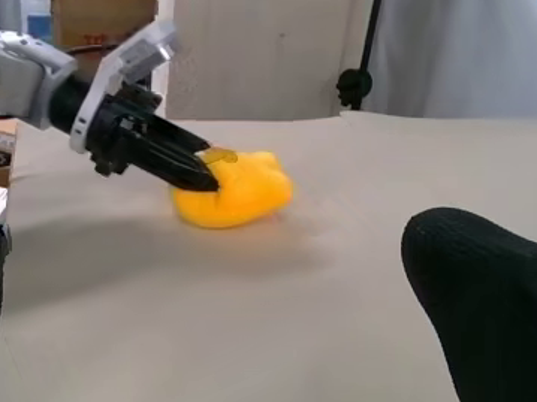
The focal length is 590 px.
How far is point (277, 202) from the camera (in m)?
0.433
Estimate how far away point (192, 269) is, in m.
0.405
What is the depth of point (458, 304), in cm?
8.4
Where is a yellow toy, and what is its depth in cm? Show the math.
Pixel: (255, 186)
Endpoints: (232, 151), (232, 226)
Size in the image = 226 − 151 = 75 px
Actual size ≈ 5.5 cm
Depth = focal length × actual size / size in the image = 590 × 5.5 / 75 = 43.3 cm
